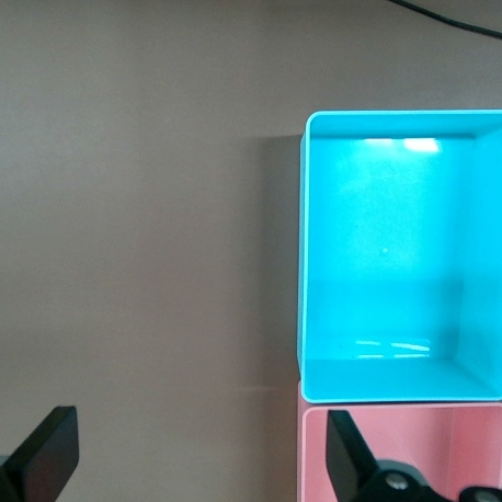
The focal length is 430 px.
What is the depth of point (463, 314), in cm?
56.4
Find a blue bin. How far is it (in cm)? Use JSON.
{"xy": [414, 213], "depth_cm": 54.7}
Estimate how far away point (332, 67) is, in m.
0.517
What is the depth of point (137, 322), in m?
0.572
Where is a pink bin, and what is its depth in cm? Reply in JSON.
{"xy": [454, 443], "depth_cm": 59.1}
